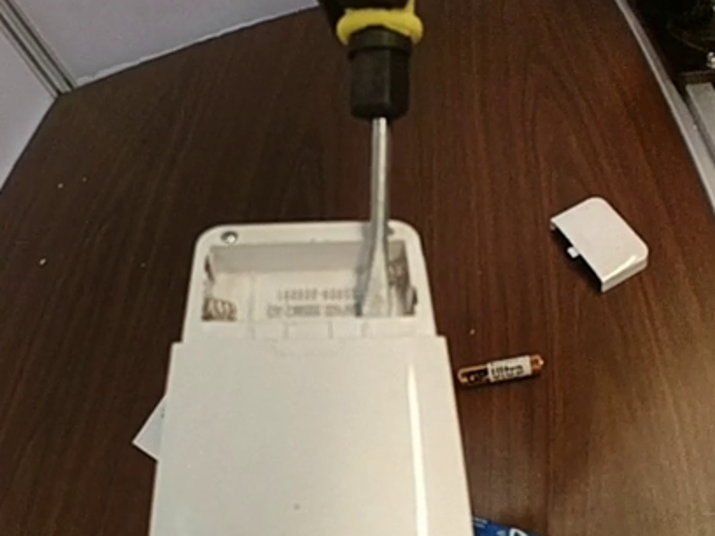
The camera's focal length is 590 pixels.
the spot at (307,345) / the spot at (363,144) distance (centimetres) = 35
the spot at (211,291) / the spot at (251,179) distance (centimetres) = 35
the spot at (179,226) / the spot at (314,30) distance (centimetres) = 27
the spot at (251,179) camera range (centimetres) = 46
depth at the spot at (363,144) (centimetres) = 45
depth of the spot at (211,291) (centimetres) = 13
